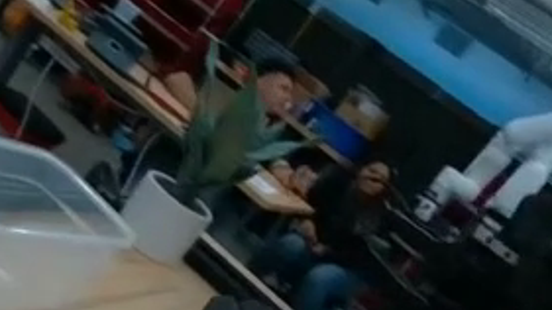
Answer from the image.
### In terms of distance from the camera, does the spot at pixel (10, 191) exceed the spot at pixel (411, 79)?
no

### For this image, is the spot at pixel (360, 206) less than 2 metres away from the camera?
no

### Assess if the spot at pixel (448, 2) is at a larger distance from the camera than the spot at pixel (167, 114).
yes

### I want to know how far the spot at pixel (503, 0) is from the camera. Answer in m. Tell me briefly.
About 4.65 metres from the camera.

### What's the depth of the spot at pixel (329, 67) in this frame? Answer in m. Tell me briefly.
The camera is 4.97 metres from the spot at pixel (329, 67).

